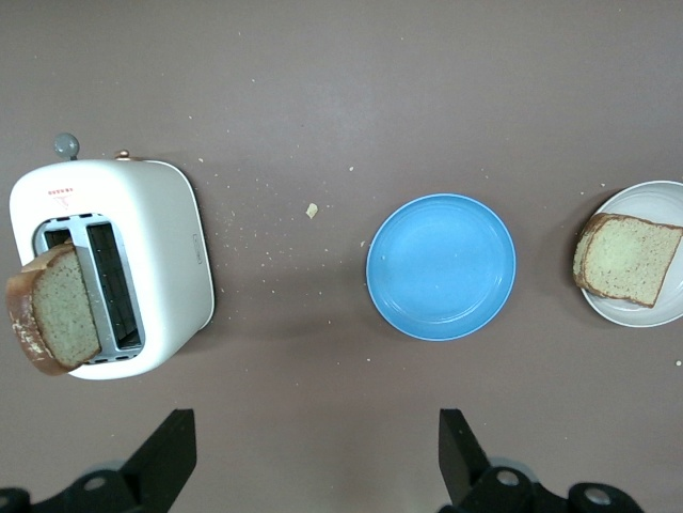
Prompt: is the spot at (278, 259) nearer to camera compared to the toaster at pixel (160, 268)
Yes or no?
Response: no

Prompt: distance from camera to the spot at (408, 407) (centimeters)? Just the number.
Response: 60.9

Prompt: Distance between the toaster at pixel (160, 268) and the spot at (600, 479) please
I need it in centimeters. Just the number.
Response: 70.3

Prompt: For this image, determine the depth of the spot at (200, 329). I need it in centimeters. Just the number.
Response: 58.1

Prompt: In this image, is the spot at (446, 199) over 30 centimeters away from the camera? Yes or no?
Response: yes

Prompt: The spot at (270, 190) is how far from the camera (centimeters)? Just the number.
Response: 54.7

